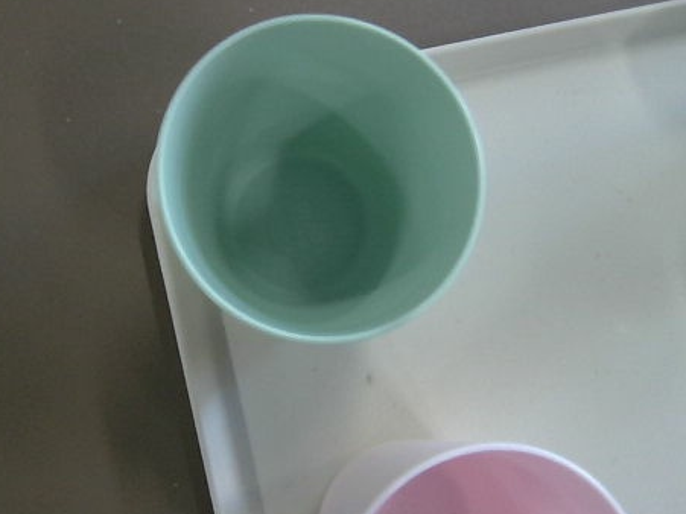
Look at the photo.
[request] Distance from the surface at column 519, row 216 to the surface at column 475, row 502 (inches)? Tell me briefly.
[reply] My estimate is 3.9 in.
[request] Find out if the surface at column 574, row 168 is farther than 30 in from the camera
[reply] No.
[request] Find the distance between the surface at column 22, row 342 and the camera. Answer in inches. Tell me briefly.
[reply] The camera is 9.2 in from the surface at column 22, row 342.
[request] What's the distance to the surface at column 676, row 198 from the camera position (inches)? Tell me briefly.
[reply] It's roughly 10.5 in from the lens.
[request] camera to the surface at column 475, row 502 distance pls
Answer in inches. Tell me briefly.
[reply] 9.2 in.
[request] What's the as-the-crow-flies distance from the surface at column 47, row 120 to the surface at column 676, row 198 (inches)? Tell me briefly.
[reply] ~9.0 in
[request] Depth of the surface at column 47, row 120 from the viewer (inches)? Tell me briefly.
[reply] 9.5 in from the camera.
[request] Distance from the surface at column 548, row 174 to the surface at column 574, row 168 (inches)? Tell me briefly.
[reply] My estimate is 0.4 in.
